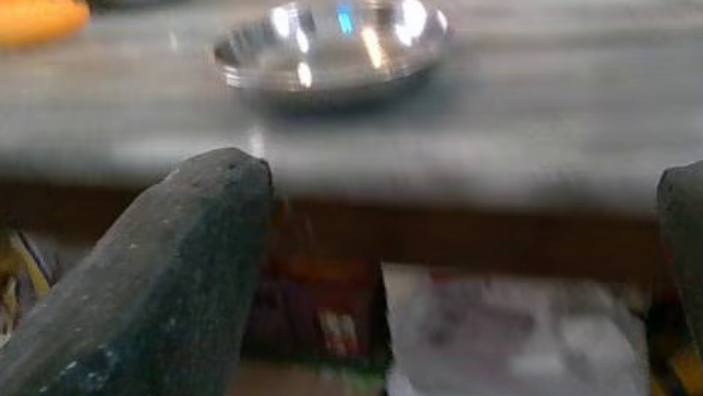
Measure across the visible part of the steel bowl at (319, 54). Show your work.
Physical span ≈ 13.9 cm
Endpoints: (220, 65), (446, 40)
Span in pixels = √((446 - 220)² + (65 - 40)²) = 227 px
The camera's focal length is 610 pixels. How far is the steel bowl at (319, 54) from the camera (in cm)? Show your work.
Distance = focal length × physical span / span in pixels = 610 × 13.9 / 227 = 37.4 cm
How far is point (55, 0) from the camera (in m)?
0.506
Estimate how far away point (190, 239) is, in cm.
7.0
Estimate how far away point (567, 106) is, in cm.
34.2
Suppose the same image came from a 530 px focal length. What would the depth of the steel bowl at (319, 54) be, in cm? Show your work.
Distance = focal length × physical span / span in pixels = 530 × 13.9 / 227 = 32.5 cm
